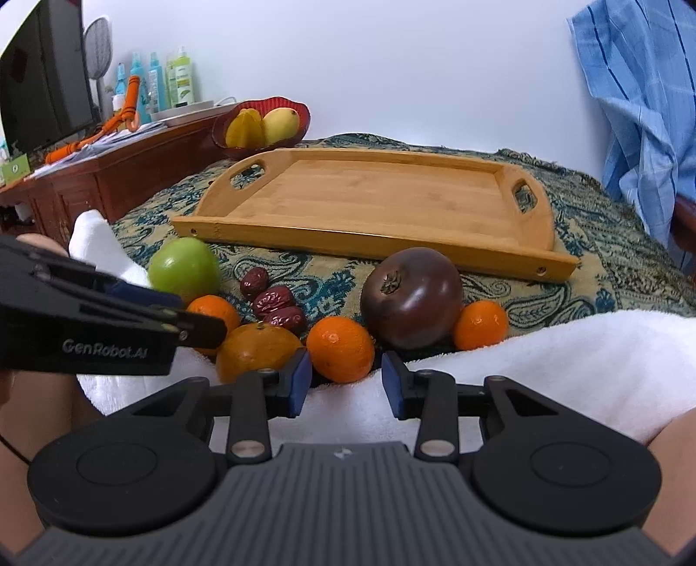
how far away is the point at (x=202, y=156) from the camera in this shot
(A) 122.7 centimetres
(B) 64.9 centimetres
Answer: (B)
distance from camera to the point at (x=357, y=190)?
(A) 55.4 centimetres
(B) 84.2 centimetres
(C) 36.4 centimetres
Answer: (C)
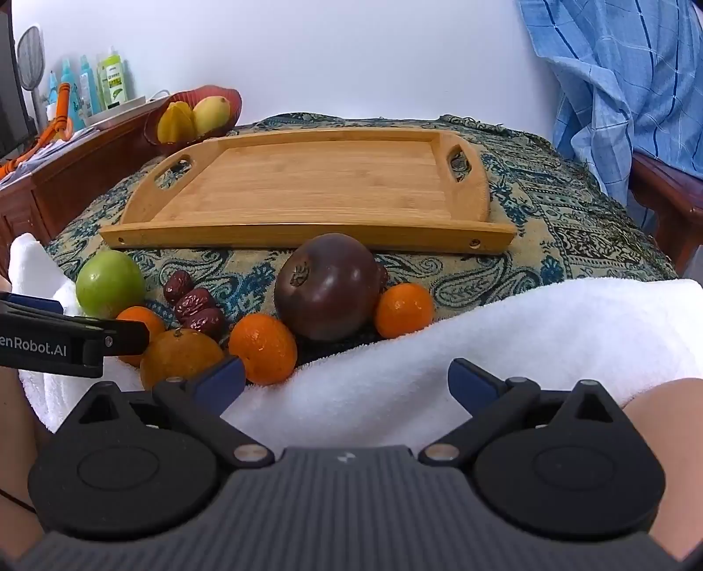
how far away is the point at (x=154, y=165) from the camera in this shot
(A) 52.0 centimetres
(B) 32.0 centimetres
Answer: (A)
distance from camera to the point at (x=349, y=57)?
(A) 104.9 centimetres
(B) 63.6 centimetres
(C) 38.5 centimetres
Answer: (B)
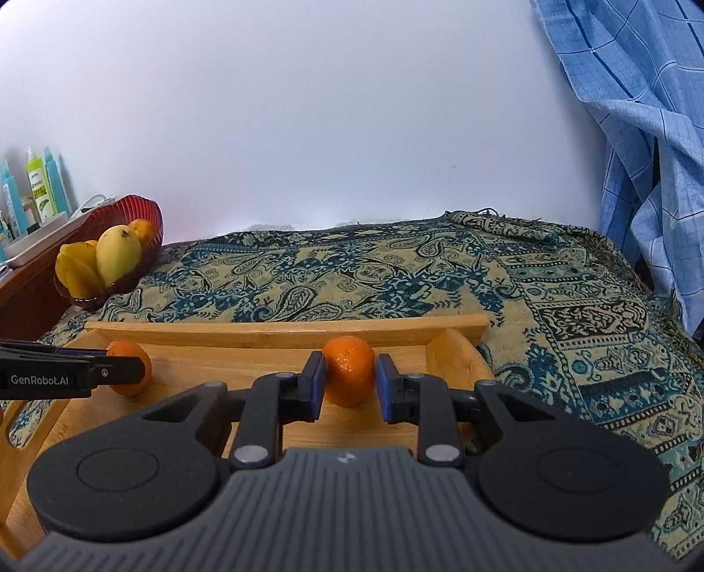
how far away is the point at (x=340, y=169) from the camera in this shot
(A) 121.2 centimetres
(B) 185.4 centimetres
(C) 51.8 centimetres
(D) 79.3 centimetres
Answer: (C)
distance from camera to the point at (x=317, y=44)?
(A) 24.8 centimetres
(B) 41.6 centimetres
Answer: (B)
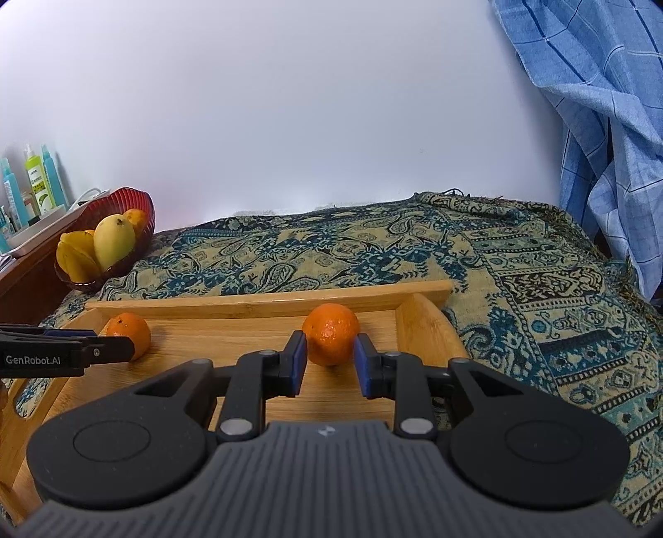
how far away is the point at (x=585, y=258) from the camera in this shot
(A) 51.3 centimetres
(B) 24.9 centimetres
(C) 105.6 centimetres
Answer: (B)
distance from camera to the point at (x=362, y=254)?
(A) 32.6 centimetres
(B) 15.5 centimetres
Answer: (A)
